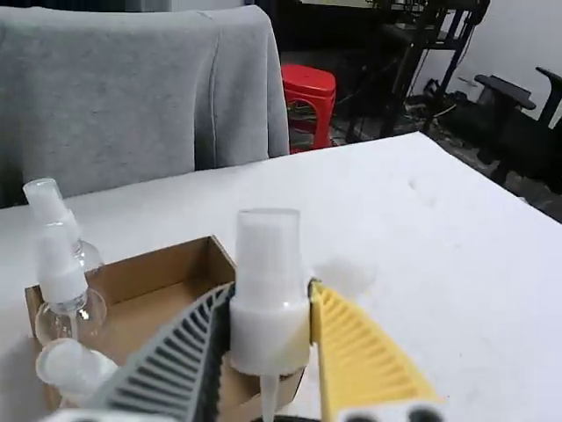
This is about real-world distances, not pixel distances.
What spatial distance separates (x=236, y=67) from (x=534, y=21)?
2.133 meters

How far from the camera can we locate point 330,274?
42.2 cm

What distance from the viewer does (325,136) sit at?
175.7cm

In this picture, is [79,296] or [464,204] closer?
[79,296]

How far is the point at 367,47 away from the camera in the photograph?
2.052 metres

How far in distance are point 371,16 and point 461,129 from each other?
0.742 meters

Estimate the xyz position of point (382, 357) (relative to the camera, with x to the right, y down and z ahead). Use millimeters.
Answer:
(23, 33, 92)

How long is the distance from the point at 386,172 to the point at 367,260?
0.209m

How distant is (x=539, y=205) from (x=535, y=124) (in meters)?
0.440

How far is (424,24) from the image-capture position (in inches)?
68.17

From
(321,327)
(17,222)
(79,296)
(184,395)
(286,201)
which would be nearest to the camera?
(184,395)

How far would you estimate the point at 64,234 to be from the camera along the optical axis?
21.5 cm

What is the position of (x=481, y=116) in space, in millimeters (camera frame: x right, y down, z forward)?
(859, -410, 1711)

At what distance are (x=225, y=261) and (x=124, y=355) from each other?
0.106m

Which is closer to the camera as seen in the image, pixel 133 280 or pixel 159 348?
pixel 159 348

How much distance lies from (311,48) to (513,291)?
1.920 metres

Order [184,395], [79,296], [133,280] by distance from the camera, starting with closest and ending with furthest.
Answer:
[184,395] < [79,296] < [133,280]

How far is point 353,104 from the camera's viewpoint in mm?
2241

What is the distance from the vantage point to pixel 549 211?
1873mm

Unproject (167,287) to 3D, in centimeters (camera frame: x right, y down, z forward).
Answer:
(-10.6, 7.0, 36.6)

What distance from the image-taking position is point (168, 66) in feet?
1.361

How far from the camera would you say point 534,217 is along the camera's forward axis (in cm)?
57.8

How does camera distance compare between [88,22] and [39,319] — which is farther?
[88,22]
